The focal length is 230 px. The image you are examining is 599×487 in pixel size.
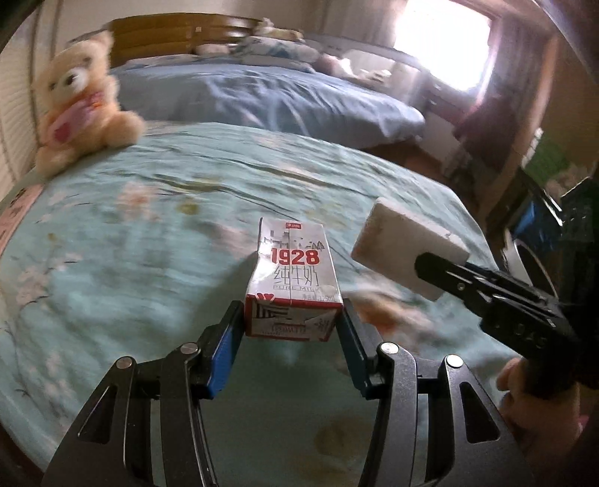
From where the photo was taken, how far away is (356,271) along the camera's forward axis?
193mm

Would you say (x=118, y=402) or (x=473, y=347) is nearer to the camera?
(x=118, y=402)

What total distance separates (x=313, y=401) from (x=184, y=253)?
0.463 ft

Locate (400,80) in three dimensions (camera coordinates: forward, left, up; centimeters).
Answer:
(138.3, -92.8, 137.4)

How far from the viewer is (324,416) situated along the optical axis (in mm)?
109

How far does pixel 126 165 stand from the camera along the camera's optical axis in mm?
237

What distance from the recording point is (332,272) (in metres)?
0.12

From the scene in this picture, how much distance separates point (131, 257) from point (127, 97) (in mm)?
1056

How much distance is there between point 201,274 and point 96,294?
3.48 inches

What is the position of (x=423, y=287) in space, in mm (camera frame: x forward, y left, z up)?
(144, -97, -29)

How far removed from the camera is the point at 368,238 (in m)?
0.15

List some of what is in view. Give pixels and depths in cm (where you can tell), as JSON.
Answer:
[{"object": "foam block", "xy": [404, 247], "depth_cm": 14.1}, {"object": "cream teddy bear", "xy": [81, 109]}, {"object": "teal bedspread", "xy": [149, 232], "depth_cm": 17.5}]

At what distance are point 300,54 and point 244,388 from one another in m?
1.96

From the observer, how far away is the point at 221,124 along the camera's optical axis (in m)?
0.36

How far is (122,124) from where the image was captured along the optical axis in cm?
24.5

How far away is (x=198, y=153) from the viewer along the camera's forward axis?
0.28 meters

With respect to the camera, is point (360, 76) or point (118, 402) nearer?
point (118, 402)

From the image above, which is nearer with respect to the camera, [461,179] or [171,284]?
[171,284]
